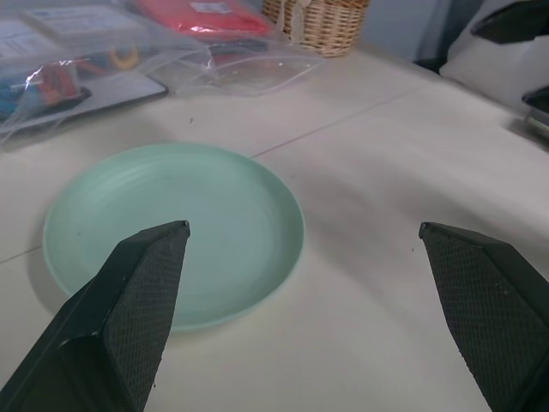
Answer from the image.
<question>Depth of the point at (249,166) from the viewer in cm?</question>
<answer>32.9 centimetres</answer>
<question>Work out how far the point at (17,59) is from the camera's viewpoint. I need it in cm.</question>
<answer>31.2 centimetres</answer>
<question>I want to know how far the point at (287,208) is from the camera. I need it in cm.</question>
<answer>29.4 centimetres</answer>
<question>The point at (173,21) or the point at (496,366): which one is farther away from the camera?</question>
<answer>the point at (173,21)</answer>
<question>Is it the point at (62,140) or the point at (304,46) that's farther from the camera?</question>
<answer>the point at (304,46)</answer>
